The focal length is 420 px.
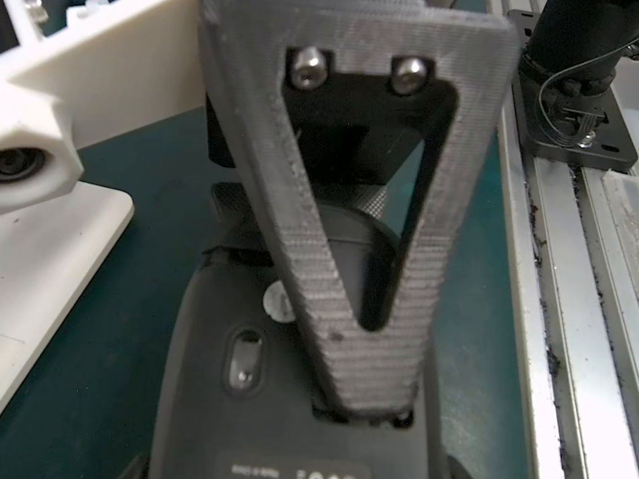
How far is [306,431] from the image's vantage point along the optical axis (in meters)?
0.077

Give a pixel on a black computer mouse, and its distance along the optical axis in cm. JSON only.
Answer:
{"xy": [285, 372], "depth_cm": 8.2}

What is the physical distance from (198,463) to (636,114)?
383 millimetres

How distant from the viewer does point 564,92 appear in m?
0.313

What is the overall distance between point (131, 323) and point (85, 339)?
0.063 feet

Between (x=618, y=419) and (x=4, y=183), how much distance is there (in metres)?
0.232

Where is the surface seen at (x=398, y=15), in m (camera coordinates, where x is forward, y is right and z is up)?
(0.080, 0.015, 0.039)

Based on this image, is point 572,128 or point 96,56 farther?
point 572,128

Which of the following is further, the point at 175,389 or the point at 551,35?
the point at 551,35

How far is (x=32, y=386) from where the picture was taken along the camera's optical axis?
0.161 meters

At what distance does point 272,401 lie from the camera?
0.079 m

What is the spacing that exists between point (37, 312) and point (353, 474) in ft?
0.528

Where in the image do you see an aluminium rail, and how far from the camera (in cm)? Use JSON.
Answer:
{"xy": [612, 331], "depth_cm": 21.2}

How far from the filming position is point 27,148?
9.4cm

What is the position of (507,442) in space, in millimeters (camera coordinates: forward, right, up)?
(172, 74, -76)

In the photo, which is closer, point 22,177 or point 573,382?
point 22,177

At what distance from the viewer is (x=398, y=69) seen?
0.082 m

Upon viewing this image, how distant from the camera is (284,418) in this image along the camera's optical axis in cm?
7.8

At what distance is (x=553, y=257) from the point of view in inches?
9.24
